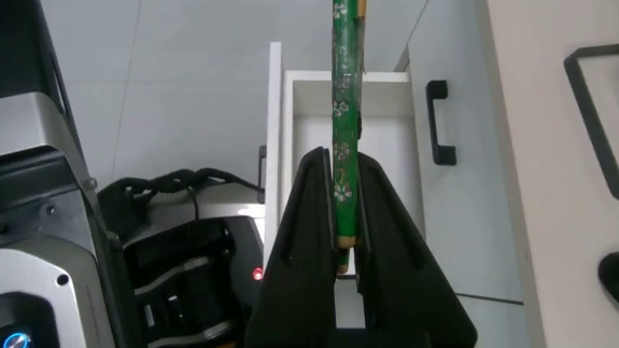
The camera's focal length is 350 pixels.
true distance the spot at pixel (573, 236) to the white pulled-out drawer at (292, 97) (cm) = 44.2
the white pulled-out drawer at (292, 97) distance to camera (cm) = 59.0
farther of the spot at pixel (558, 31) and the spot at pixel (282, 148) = spot at pixel (282, 148)
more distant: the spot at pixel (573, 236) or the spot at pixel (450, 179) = spot at pixel (450, 179)
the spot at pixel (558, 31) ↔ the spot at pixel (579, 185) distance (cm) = 13.4
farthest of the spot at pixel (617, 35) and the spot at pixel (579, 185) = spot at pixel (617, 35)
